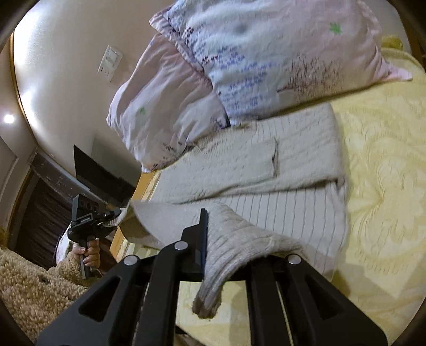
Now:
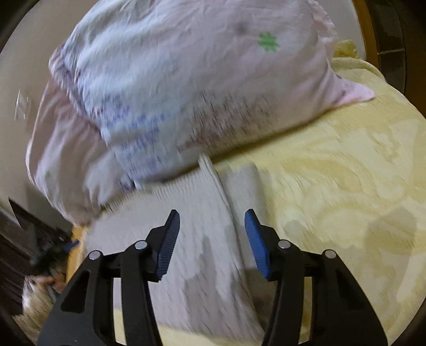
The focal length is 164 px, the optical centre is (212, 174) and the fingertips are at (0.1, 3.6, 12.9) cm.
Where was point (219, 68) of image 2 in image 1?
[308, 40]
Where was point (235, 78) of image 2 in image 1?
[318, 47]
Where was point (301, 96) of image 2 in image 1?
[359, 65]
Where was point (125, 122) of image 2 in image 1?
[238, 66]
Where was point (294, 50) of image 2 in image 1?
[351, 35]
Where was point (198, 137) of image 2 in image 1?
[293, 83]
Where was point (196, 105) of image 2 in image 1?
[294, 60]
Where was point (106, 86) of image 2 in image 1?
[223, 40]
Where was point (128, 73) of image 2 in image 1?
[244, 34]
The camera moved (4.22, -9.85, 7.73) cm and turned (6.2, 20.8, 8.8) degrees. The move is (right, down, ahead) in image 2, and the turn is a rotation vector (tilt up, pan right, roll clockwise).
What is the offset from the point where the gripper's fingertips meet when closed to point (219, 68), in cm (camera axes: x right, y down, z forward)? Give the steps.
Match in image 1: (308, 40)
Lens distortion: too large to triangulate
Estimated depth ≈ 13.8 cm
Right of the camera ≈ 0.7 cm
Down from the camera ≈ -10.5 cm
From the fingertips = (right, down, depth) - fingertips = (0.7, -10.5, 13.8) - (0.1, 3.6, 12.9) = (0.6, -14.1, 0.9) cm
Would the fingertips close on that exact spot? no
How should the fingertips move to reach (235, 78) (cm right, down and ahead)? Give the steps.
Match in image 1: (318, 47)
Lens distortion: too large to triangulate
Estimated depth ≈ 14.5 cm
Right of the camera ≈ 2.3 cm
Down from the camera ≈ -9.7 cm
From the fingertips = (right, down, depth) - fingertips = (2.3, -9.7, 14.5) - (0.1, 3.6, 12.9) = (2.2, -13.3, 1.6) cm
Would the fingertips close on that exact spot? no
